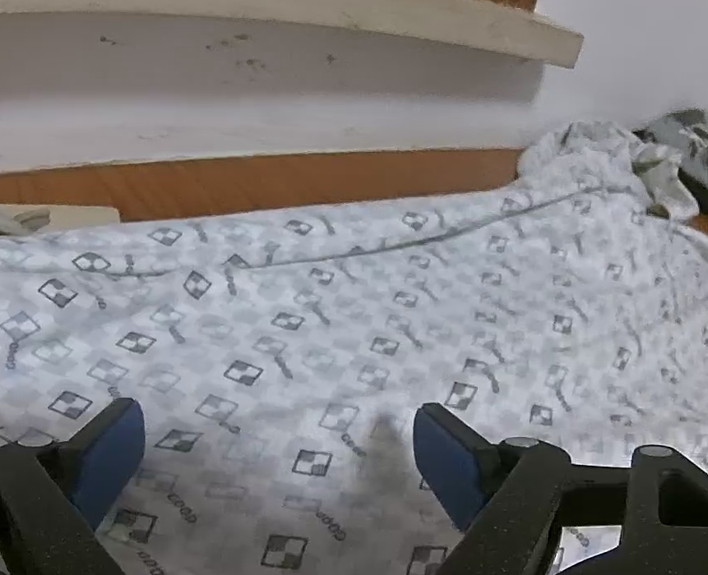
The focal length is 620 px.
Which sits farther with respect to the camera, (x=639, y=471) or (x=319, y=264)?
(x=319, y=264)

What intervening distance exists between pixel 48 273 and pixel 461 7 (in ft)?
0.842

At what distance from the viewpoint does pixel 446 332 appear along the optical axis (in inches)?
9.47

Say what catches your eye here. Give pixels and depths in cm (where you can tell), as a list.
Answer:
- white power strip (53,217)
- wooden table (266,181): 31.5 cm

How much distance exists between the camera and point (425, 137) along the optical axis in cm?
41.9

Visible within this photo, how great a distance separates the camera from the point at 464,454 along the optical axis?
0.386 feet

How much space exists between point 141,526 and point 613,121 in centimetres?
60.7

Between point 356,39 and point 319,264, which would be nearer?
point 319,264

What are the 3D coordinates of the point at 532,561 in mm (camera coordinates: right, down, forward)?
(25, 37, 75)

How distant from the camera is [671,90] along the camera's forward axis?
651 millimetres

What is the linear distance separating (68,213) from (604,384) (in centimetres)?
23.7

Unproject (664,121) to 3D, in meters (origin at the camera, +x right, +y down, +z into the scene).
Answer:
(0.378, -0.193, 0.655)

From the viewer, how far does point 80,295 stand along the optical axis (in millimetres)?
187

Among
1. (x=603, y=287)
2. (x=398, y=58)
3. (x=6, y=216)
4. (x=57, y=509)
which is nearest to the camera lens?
(x=57, y=509)

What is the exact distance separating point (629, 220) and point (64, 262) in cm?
29.9

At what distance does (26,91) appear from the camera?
0.761ft

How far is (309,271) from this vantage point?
0.245 meters

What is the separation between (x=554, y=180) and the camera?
0.341m
